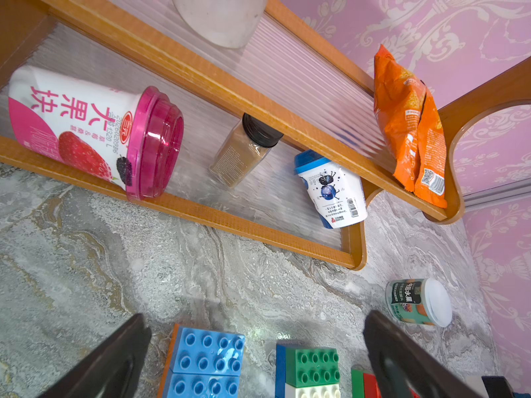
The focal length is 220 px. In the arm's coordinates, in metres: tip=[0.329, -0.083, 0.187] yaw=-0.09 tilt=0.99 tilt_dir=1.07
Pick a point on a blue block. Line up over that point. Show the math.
Blue block: pixel (207, 353)
Going straight down, the gripper lands at: (171, 308)
Error right in the image ≈ 0.028 m
Error up in the image ≈ -0.034 m
Image right, in the arm's axes = (cos(yaw), sin(yaw)) = (cos(-0.09), sin(-0.09)) = (0.996, -0.090)
Image up, in the arm's axes = (-sin(yaw), cos(yaw)) = (0.090, 0.996)
Move = error right × image right + error up × image up = 0.028 × (0.996, -0.090) + (-0.034) × (0.090, 0.996) = (0.025, -0.036) m
New position = tip + move = (0.329, -0.083) + (0.025, -0.036) = (0.354, -0.119) m
Distance to move = √(0.025² + (-0.036)²) = 0.044 m
Lined up to begin with (within 0.02 m)? 0.044 ≥ 0.02, so no
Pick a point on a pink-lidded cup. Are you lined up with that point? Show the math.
Pink-lidded cup: pixel (110, 131)
Going straight down, the gripper lands at: (171, 308)
Error right in the image ≈ -0.080 m
Error up in the image ≈ 0.120 m
Image right, in the arm's axes = (cos(yaw), sin(yaw)) = (cos(-0.09), sin(-0.09)) = (0.996, -0.090)
Image up, in the arm's axes = (-sin(yaw), cos(yaw)) = (0.090, 0.996)
Move = error right × image right + error up × image up = -0.080 × (0.996, -0.090) + 0.120 × (0.090, 0.996) = (-0.069, 0.127) m
New position = tip + move = (0.329, -0.083) + (-0.069, 0.127) = (0.260, 0.044) m
Distance to move = √((-0.069)² + 0.127²) = 0.145 m
Lined up (within 0.02 m)? 0.145 ≥ 0.02, so no
